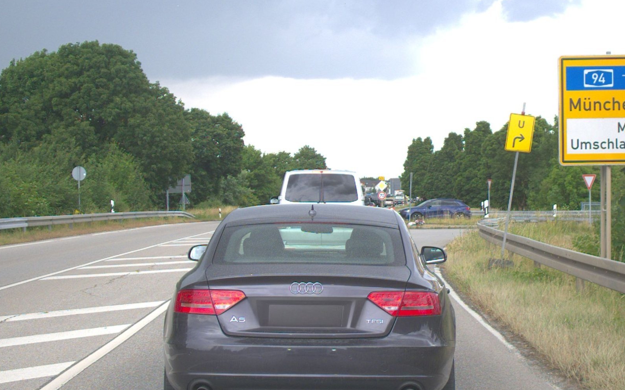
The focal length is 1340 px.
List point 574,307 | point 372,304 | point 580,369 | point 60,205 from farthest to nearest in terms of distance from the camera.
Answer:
point 60,205 > point 574,307 > point 580,369 > point 372,304

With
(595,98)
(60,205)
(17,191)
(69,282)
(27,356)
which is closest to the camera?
(27,356)

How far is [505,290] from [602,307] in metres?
3.31

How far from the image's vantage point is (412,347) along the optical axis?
7.48 metres

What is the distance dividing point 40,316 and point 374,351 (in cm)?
911

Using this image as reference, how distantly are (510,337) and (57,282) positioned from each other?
390 inches

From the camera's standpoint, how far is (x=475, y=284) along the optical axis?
20.4 meters

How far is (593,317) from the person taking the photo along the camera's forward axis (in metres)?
13.6

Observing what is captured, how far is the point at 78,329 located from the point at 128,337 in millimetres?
1125

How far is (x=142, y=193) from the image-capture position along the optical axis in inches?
3035

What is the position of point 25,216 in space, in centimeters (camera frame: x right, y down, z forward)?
(-881, 67, 4125)

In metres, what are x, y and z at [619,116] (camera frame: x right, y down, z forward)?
(4.18, -1.07, 18.25)

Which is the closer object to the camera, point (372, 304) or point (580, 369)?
point (372, 304)

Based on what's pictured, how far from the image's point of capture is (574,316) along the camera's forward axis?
1363cm

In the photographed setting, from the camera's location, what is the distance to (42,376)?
10.8 meters

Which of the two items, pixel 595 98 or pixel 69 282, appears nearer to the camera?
pixel 595 98

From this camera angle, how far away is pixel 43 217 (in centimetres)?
4393

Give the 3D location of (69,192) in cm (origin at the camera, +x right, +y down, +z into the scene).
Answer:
(-1003, -11, 5560)

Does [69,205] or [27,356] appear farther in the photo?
[69,205]

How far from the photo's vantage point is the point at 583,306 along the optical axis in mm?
15222

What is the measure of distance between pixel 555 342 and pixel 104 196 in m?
48.9

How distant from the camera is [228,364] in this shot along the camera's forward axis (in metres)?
7.39

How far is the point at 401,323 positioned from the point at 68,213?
49.0 metres
